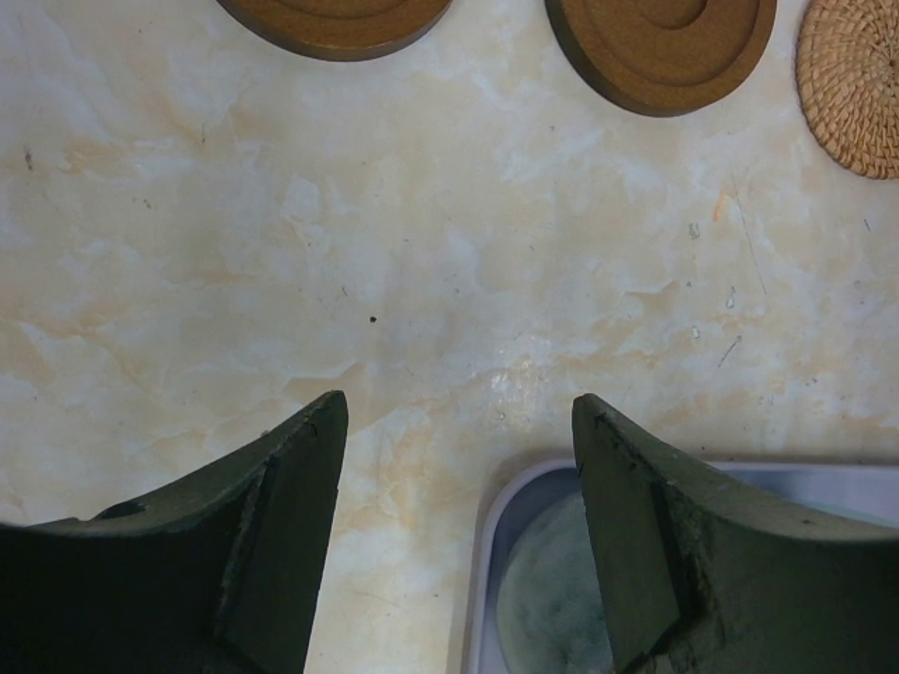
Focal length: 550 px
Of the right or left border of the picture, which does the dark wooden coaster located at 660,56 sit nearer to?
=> right
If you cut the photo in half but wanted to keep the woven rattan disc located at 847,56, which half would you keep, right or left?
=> right
